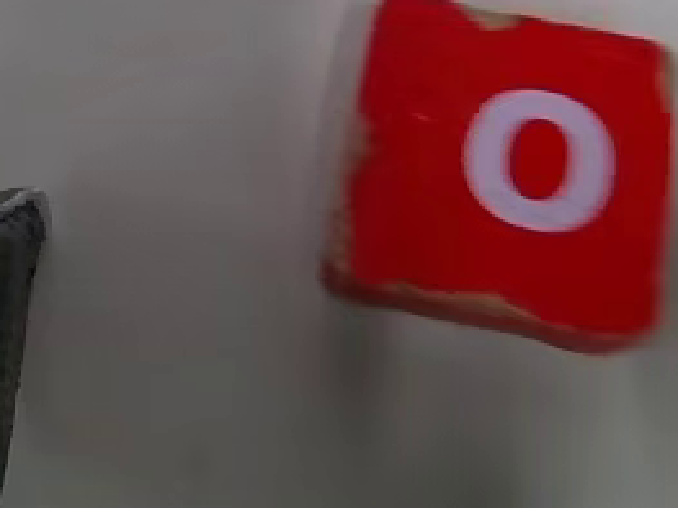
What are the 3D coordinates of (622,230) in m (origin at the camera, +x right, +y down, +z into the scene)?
(0.027, -0.002, 0.101)

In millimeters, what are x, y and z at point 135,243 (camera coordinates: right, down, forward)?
(-21, -1, 102)

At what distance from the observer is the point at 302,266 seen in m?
0.103

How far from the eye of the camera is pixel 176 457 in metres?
0.098

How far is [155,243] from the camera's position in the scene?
0.102 metres

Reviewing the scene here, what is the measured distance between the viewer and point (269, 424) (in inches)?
3.94

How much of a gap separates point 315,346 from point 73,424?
0.025 m

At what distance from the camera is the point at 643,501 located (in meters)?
0.103

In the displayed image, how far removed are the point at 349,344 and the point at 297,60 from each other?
30mm

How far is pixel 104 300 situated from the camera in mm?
101

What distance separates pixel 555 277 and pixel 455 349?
1.2cm

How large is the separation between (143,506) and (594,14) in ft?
0.227

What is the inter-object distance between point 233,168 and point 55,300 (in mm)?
22

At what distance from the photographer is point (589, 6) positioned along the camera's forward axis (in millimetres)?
112

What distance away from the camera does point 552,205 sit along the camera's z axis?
10.1 centimetres

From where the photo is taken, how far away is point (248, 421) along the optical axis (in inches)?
3.93

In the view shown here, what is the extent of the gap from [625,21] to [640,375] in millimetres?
37

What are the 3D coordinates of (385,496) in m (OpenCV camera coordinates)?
(0.004, 0.023, 0.100)
